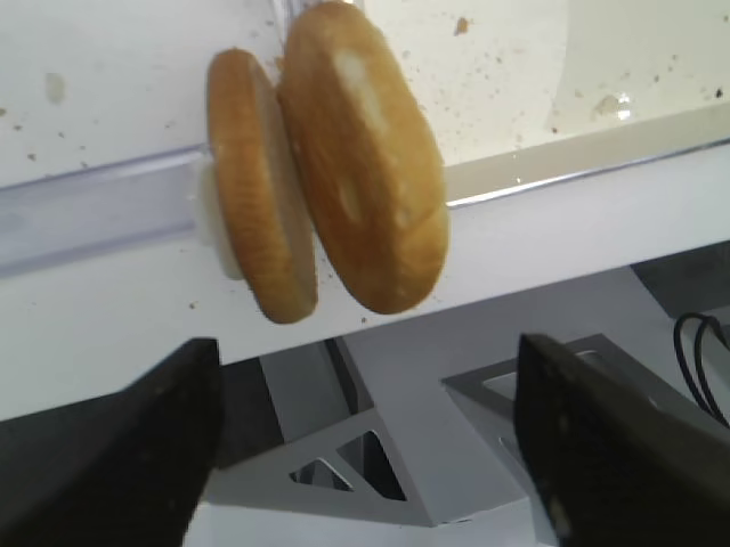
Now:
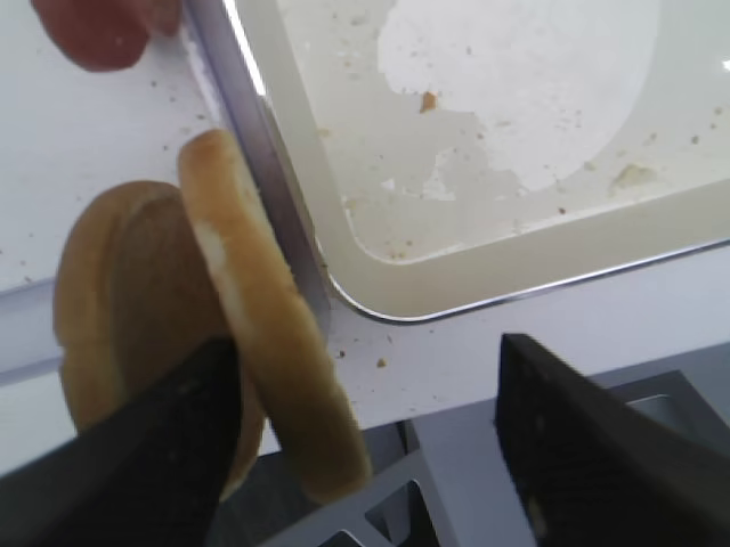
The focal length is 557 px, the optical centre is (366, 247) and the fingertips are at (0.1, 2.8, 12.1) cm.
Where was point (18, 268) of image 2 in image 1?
[79, 152]
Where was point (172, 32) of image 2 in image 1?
out of view
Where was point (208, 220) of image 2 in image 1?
[350, 47]
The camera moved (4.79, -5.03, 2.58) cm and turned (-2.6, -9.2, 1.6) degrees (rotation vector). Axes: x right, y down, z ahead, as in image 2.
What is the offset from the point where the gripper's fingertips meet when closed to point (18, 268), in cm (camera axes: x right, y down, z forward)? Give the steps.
Match in image 1: (79, 152)
Lens distortion: small
Without the rotation = (79, 152) rotated by (2.6, 9.2, -1.6) degrees = (180, 139)
Disparity in x = 180 − 18 = 162 px
Pixels from centre = 180 − 366 = -186 px
Depth = (focal length × move right − pixels from centre × move ahead) / disparity = (557 × 4.79 − (-186) × 2.58) / 162 = (2668.03 − (-479.88)) / 162 = 3147.91 / 162 = 19.4 cm
Right of the camera = (x − centre x) × depth / focal length = (18 − 366) × 19.4 / 557 = -12.1 cm
Down from the camera = (y − centre y) × depth / focal length = (268 − 247) × 19.4 / 557 = 0.7 cm
From the fingertips = (right, down, depth) − fingertips = (-12.1, 0.7, 19.4) − (0.1, 2.8, 12.1) = (-12.2, -2.1, 7.3) cm
Is that point where the fingertips would close? no
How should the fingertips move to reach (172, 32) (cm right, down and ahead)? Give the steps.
Match in image 1: out of view, so can't triangulate
Depth by eye ≈ 14.0 cm
Right of the camera = (x − centre x) × depth / focal length = (172 − 366) × 14.0 / 557 = -4.9 cm
Down from the camera = (y − centre y) × depth / focal length = (32 − 247) × 14.0 / 557 = -5.4 cm
From the fingertips = (right, down, depth) − fingertips = (-4.9, -5.4, 14.0) − (0.1, 2.8, 12.1) = (-5.0, -8.2, 1.9) cm
Is that point where the fingertips would close? no
